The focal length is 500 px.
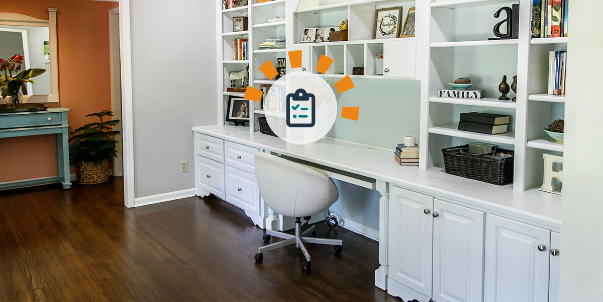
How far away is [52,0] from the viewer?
5.57 metres

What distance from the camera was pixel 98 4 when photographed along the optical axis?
19.3 feet

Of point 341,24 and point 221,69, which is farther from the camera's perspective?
point 221,69

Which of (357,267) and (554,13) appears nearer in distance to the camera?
(554,13)

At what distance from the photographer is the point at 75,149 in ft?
18.7

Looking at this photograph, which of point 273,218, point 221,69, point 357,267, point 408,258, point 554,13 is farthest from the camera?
point 221,69

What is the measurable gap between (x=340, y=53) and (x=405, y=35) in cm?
67

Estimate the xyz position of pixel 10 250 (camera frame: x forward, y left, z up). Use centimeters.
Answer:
(366, 214, -73)

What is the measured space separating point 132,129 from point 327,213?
2019 mm

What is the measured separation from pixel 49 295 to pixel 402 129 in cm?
251

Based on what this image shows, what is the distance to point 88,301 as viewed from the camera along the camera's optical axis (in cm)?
285

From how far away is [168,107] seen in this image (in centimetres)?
494

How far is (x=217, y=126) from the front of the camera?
17.0 ft

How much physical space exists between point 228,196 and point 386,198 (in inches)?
79.9

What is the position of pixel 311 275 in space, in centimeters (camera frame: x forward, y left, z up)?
(320, -6, -80)

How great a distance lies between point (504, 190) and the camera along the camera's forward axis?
8.45 feet

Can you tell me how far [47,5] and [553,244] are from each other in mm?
5569

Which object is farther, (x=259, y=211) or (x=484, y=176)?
(x=259, y=211)

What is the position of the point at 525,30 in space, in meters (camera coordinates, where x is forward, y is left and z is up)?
(2.46, -1.11, 0.60)

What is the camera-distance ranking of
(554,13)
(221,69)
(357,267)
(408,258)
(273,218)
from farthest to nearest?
(221,69)
(273,218)
(357,267)
(408,258)
(554,13)

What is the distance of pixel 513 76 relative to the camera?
2691 millimetres

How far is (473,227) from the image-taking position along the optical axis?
245 centimetres

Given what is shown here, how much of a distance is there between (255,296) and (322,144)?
1509 millimetres
